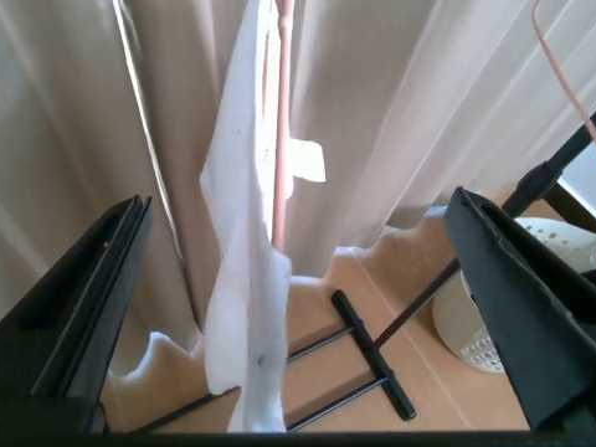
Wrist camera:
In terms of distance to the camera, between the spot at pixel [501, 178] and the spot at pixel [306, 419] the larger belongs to the spot at pixel [501, 178].
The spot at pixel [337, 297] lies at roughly 1.31 metres from the camera.
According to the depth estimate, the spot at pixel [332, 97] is 0.74 metres from the camera.
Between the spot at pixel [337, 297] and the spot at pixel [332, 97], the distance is 0.74 metres.
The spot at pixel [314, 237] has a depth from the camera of 1.14 metres.
